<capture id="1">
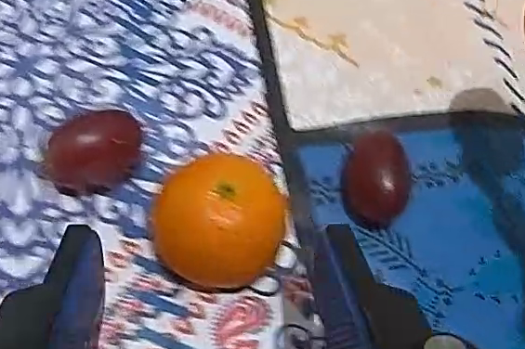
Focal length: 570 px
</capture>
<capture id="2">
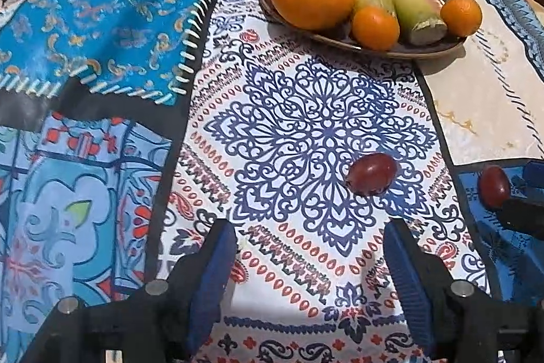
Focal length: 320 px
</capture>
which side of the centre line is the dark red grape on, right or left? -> Right
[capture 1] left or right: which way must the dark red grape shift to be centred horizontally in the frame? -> Right
